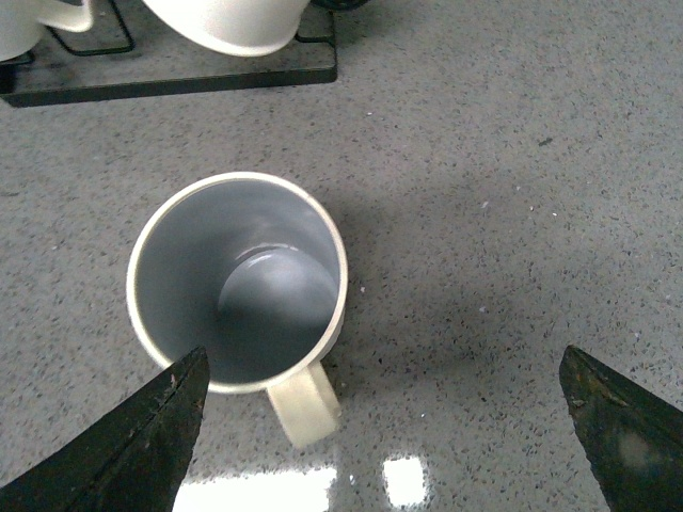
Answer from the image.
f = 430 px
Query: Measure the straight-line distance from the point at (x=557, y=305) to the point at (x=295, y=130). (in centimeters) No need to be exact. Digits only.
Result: 20
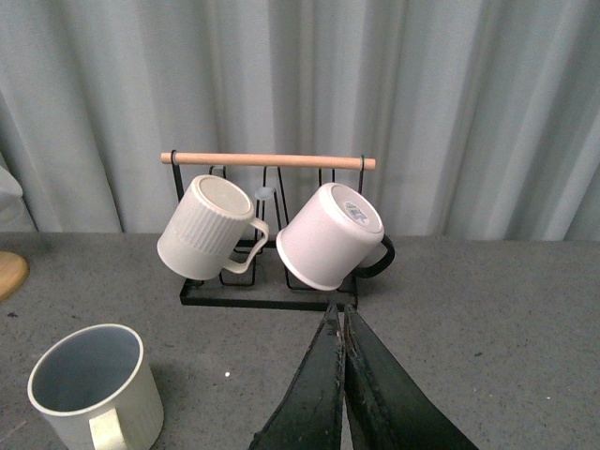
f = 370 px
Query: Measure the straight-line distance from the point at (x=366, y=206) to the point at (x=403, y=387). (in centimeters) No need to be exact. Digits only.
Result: 36
